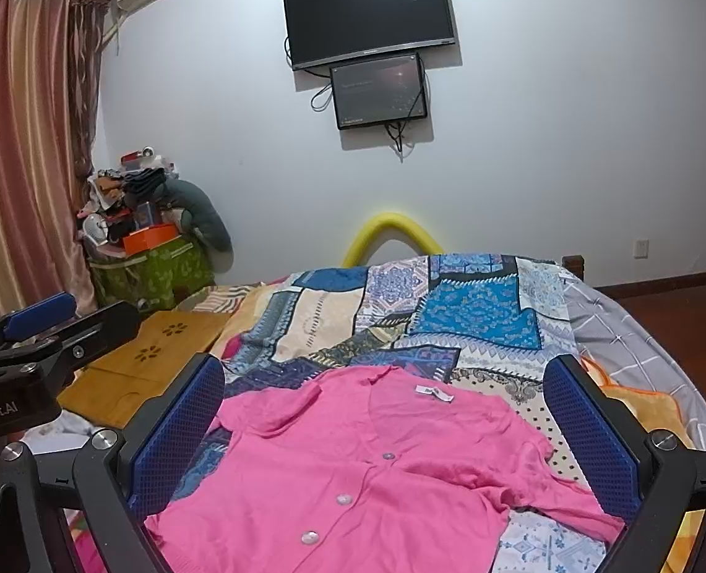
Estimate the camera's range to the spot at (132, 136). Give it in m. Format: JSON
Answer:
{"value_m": 1.897}
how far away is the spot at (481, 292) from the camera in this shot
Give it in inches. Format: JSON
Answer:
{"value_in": 33.3}
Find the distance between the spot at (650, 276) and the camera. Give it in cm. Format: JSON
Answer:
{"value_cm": 157.4}
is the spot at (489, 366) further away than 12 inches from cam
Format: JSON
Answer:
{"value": true}
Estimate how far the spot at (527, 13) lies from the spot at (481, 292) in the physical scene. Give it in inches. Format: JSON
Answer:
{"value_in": 53.2}
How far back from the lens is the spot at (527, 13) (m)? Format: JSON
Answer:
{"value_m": 1.234}
